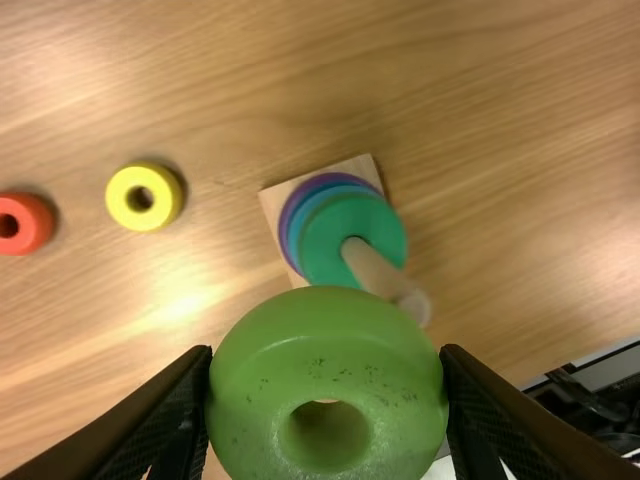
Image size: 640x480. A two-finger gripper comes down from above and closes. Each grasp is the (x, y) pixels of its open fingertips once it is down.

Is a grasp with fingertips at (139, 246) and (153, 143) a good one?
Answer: Yes

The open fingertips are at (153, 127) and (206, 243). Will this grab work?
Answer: No

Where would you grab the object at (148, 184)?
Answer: [[133, 150], [164, 242]]

